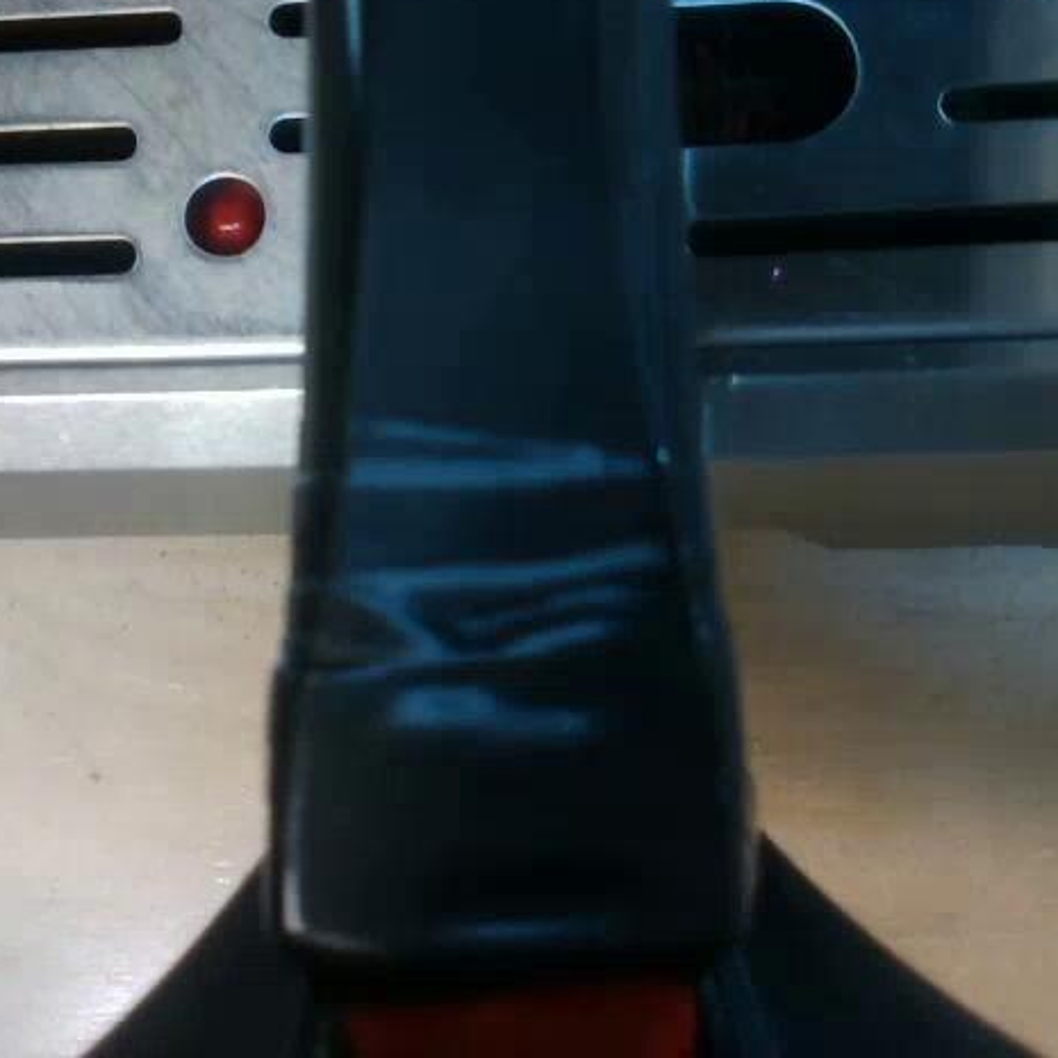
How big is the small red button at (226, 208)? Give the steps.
Physical size ≈ 1.1 cm
Endpoints: (226, 176), (226, 255)
Size in the image = 255 - 176 = 79 px
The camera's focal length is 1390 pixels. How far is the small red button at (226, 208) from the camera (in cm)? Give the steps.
Depth = focal length · physical size / size in the image = 1390 · 1.1 / 79 = 19.4 cm
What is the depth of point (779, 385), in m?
0.18
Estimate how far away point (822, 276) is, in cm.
17.8
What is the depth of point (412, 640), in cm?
7.8
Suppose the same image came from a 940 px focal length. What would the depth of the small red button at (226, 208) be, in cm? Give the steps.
Depth = focal length · physical size / size in the image = 940 · 1.1 / 79 = 13.1 cm
